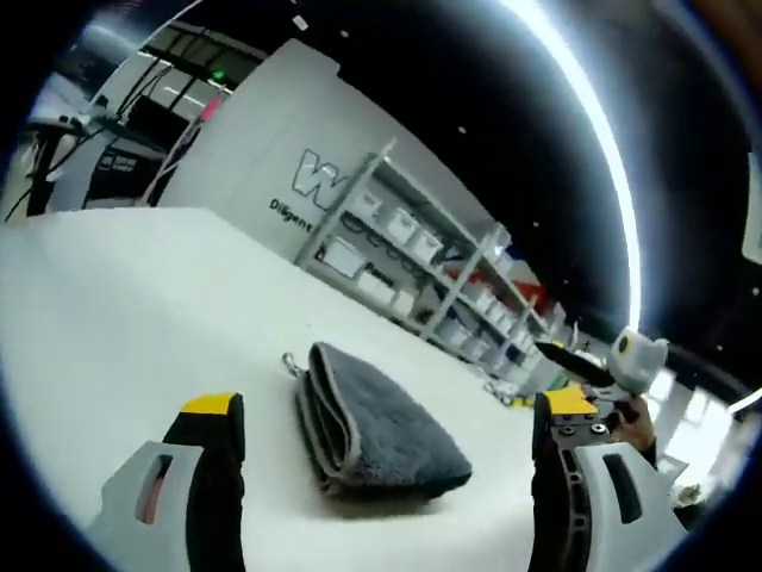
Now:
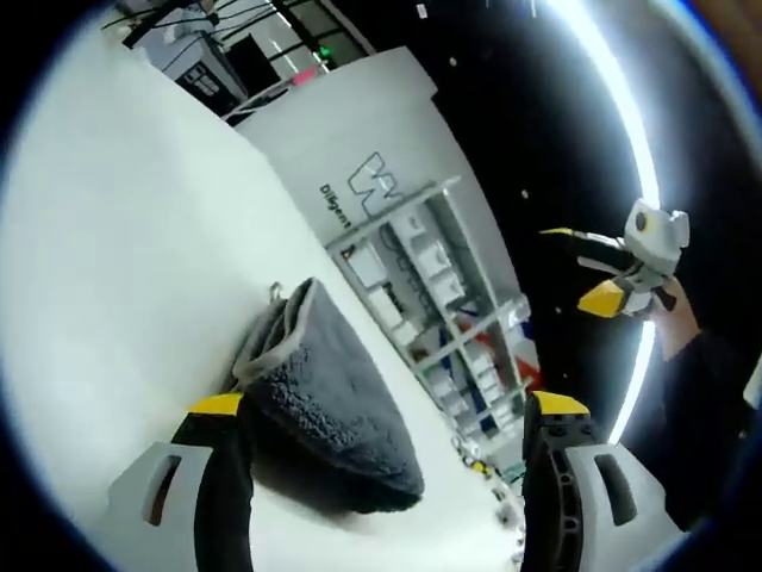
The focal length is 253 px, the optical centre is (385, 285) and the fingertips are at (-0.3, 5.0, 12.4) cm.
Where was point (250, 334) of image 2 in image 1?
[303, 419]
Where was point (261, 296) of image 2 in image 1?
[277, 368]
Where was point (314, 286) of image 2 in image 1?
[325, 353]
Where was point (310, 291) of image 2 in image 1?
[324, 361]
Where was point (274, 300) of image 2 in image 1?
[295, 372]
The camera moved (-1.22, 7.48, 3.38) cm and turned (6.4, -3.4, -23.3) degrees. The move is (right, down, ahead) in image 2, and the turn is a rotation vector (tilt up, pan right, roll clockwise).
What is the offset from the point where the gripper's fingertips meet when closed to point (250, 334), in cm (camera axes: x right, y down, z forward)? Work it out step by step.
Match in image 1: (303, 419)
Lens distortion: too large to triangulate
Depth ≈ 17.6 cm
Right of the camera ≈ -10.5 cm
Down from the camera ≈ 3.8 cm
From the fingertips = (right, down, depth) - fingertips = (-10.5, 3.8, 17.6) - (-0.3, 5.0, 12.4) = (-10.2, -1.2, 5.2) cm
Would the fingertips close on that exact spot? no
